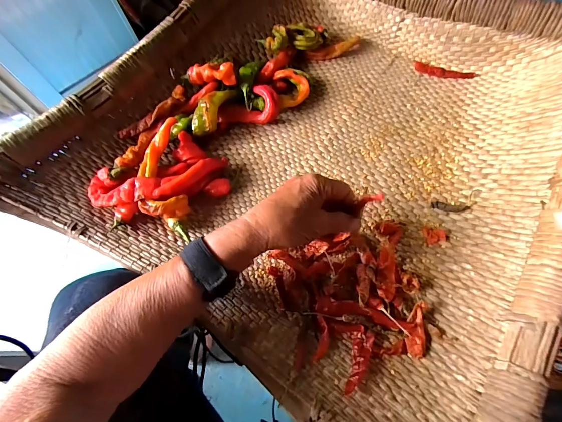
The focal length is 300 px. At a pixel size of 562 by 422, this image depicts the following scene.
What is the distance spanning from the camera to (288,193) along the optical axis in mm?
273

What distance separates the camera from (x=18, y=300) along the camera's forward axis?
2.358ft

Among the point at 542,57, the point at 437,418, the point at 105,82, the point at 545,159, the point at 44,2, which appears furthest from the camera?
the point at 44,2

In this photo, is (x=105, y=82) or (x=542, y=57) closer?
(x=105, y=82)

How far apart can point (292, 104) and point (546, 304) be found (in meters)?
0.389

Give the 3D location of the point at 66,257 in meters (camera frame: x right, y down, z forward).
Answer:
(-0.581, 0.127, 0.803)

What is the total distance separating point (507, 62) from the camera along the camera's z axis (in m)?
0.478

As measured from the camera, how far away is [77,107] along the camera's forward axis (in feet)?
1.264

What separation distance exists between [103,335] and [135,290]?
1.49 inches

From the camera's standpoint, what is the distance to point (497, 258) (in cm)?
33.3

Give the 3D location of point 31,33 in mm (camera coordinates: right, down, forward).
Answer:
(-653, -463, 775)

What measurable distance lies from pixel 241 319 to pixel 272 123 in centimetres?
30.2

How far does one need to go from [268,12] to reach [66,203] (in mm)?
462

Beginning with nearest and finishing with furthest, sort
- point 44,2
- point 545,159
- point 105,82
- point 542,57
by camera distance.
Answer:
1. point 545,159
2. point 105,82
3. point 542,57
4. point 44,2

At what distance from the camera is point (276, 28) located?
49.8 cm

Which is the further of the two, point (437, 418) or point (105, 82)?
point (105, 82)

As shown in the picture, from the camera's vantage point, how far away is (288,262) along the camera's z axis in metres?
0.354

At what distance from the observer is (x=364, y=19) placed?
1.735 ft

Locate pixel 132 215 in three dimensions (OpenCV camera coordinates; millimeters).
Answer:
(-193, 6, 386)

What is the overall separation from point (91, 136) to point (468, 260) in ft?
1.686

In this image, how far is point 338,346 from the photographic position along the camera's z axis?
32.8 cm

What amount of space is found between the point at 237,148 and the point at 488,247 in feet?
1.175
